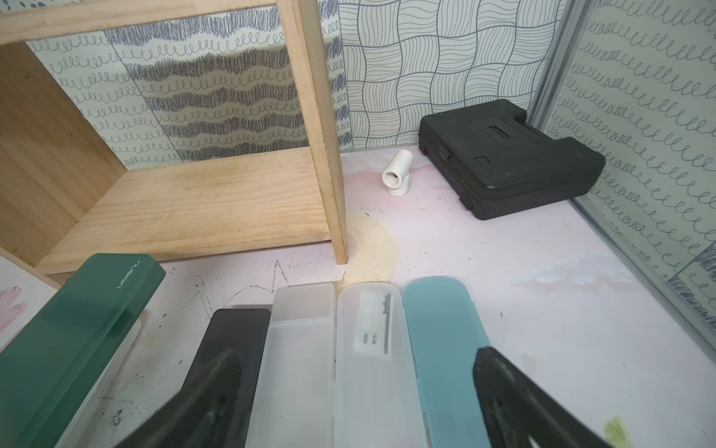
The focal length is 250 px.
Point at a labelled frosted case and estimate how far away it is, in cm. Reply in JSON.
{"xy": [376, 406], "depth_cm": 22.0}
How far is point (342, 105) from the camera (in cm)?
52.6
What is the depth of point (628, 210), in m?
0.38
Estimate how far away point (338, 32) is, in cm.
44.3
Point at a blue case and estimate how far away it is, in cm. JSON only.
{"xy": [446, 330], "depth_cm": 26.1}
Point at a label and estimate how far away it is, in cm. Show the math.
Pixel: (371, 339)
Edge pixels: (356, 324), (391, 326)
Size in the image = √((391 - 356)² + (326 - 324)²) = 35 px
Physical size ≈ 3.7 cm
Distance from the camera = focal length · physical size / size in the image = 250 · 3.7 / 35 = 26.4 cm
